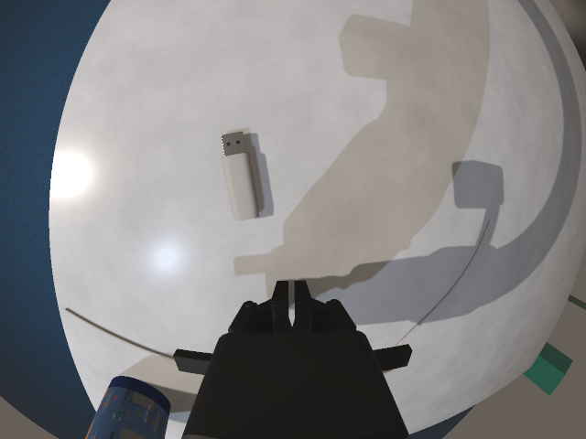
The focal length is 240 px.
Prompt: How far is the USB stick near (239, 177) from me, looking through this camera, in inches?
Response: Approximately 4.8 inches.

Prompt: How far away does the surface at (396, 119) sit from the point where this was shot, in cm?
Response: The depth is 14.0 centimetres.

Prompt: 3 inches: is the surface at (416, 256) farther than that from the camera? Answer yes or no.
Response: Yes

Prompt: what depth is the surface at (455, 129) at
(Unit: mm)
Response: 150 millimetres from the camera.

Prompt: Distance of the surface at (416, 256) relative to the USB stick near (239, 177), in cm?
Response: They're about 14.2 centimetres apart.

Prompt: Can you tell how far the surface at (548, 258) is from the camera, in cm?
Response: It's about 24.4 centimetres away.

